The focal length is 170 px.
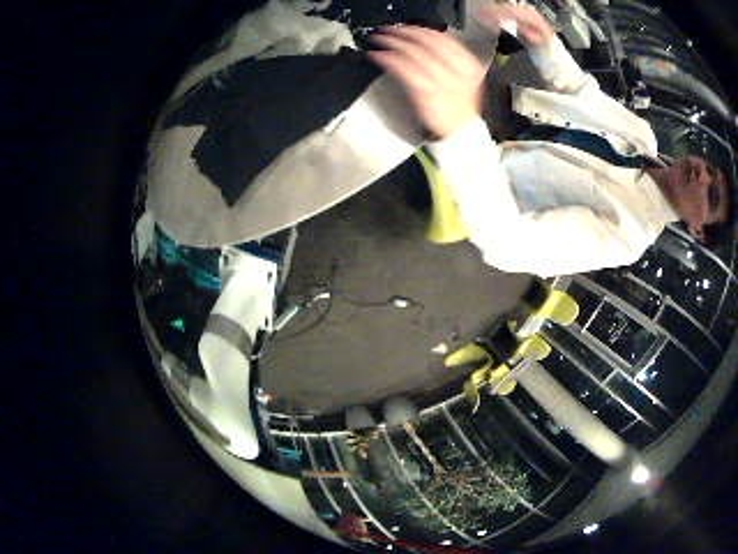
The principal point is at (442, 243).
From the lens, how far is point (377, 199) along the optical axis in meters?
0.925

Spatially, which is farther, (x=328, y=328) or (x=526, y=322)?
(x=526, y=322)

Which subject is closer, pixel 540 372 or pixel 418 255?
pixel 418 255

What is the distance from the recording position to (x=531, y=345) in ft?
7.774

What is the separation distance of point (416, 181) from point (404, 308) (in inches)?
39.16

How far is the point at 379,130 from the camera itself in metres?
0.206

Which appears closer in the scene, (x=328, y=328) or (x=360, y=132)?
(x=360, y=132)

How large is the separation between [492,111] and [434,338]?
196.9 cm

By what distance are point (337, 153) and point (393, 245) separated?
3.048 feet

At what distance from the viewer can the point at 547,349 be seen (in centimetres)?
222.9

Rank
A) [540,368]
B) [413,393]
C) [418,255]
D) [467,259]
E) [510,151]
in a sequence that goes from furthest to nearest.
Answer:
[540,368] > [413,393] > [467,259] > [418,255] > [510,151]

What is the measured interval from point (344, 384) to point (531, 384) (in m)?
3.066

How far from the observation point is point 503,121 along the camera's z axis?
0.487 m

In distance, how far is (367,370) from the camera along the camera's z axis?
1483 millimetres

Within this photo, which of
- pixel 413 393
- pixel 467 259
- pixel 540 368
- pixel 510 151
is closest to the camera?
pixel 510 151

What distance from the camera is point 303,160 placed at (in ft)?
0.565

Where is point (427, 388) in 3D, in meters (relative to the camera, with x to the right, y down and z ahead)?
(-0.256, 2.428, 2.362)

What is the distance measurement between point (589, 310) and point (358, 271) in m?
4.478

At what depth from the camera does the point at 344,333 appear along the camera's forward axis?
46.31 inches

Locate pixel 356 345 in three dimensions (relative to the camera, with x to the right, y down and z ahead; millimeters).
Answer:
(-755, 879, 1276)

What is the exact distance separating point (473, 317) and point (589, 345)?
239.2cm

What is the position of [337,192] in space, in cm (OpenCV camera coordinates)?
(-14.8, -7.2, 21.5)

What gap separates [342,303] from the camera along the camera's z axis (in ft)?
3.518
